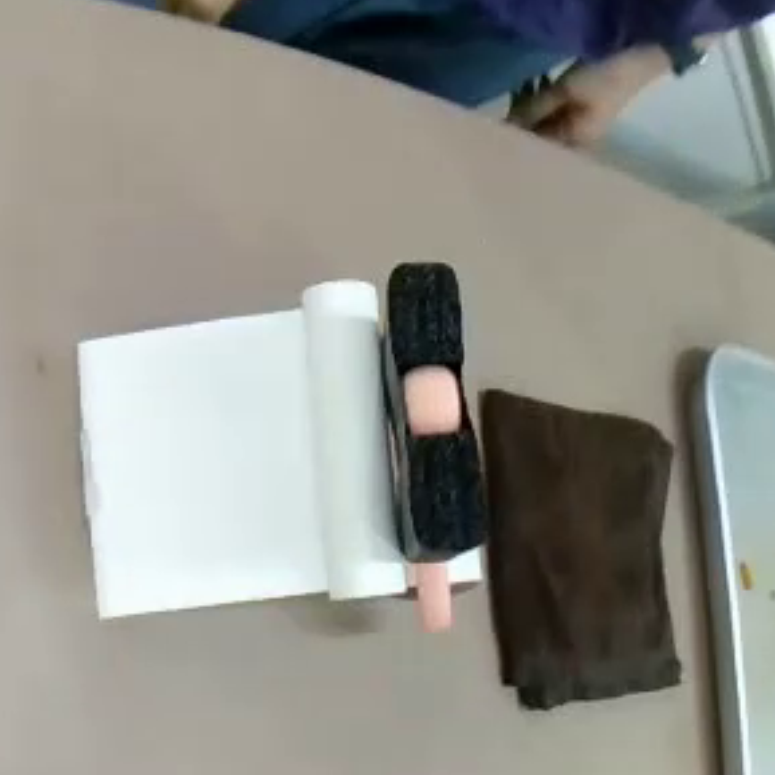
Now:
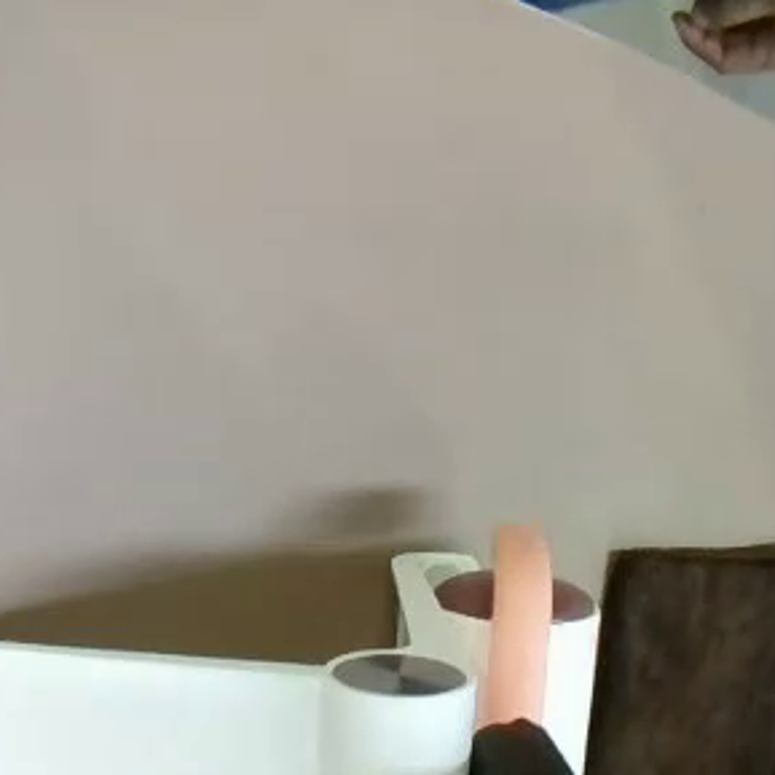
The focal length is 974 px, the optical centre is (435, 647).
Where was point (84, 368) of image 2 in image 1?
[158, 229]
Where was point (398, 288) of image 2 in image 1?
[314, 212]
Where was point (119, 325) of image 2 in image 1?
[174, 211]
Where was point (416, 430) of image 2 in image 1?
hidden
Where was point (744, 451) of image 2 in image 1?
[564, 343]
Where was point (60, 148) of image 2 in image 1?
[139, 128]
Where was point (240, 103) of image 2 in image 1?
[220, 115]
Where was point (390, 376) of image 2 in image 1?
[316, 257]
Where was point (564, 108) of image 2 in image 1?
[394, 126]
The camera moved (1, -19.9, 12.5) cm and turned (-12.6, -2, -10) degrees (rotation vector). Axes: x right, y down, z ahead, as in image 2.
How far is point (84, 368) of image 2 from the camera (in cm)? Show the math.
Match in image 1: (158, 229)
Lens distortion: too large to triangulate
Estimated depth ≈ 18.6 cm
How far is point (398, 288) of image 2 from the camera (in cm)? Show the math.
Match in image 1: (314, 212)
Lens distortion: too large to triangulate
Estimated depth ≈ 23.7 cm
